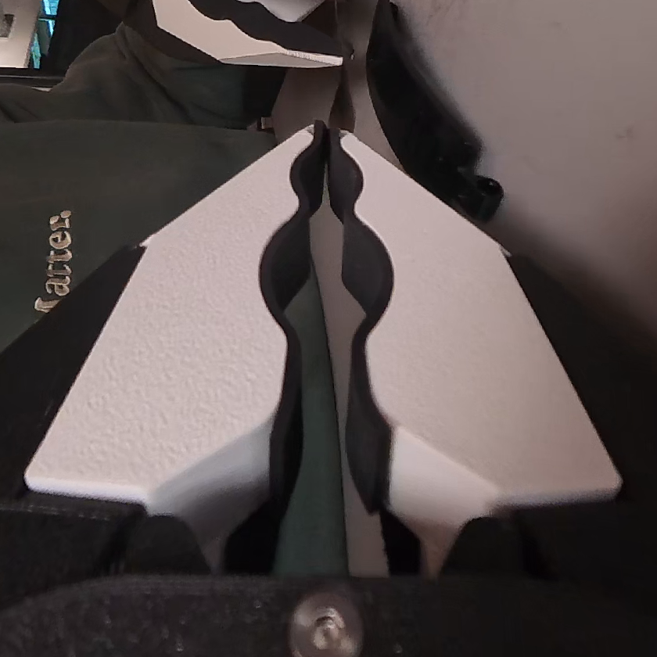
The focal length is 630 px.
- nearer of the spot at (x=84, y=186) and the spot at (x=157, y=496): the spot at (x=157, y=496)
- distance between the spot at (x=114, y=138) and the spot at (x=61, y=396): 422 mm
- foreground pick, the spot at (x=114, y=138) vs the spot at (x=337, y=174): the spot at (x=337, y=174)
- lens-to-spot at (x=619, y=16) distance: 103 mm
